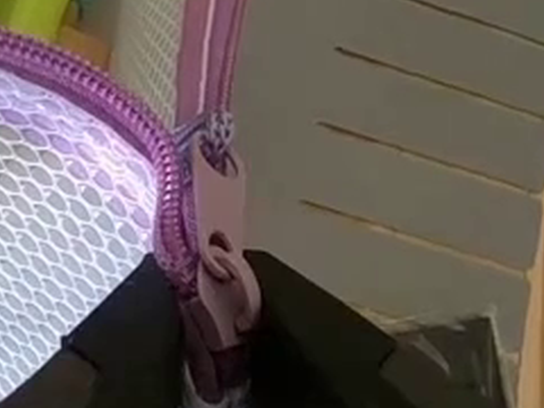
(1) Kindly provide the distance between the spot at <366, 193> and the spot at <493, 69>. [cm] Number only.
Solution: 8.2
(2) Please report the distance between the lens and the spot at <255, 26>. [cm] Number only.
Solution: 29.8
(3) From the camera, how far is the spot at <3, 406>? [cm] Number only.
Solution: 6.0
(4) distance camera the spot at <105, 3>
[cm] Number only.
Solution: 25.2
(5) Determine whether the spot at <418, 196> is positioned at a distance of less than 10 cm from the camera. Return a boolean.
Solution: false
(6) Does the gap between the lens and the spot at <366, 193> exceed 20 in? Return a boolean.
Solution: false
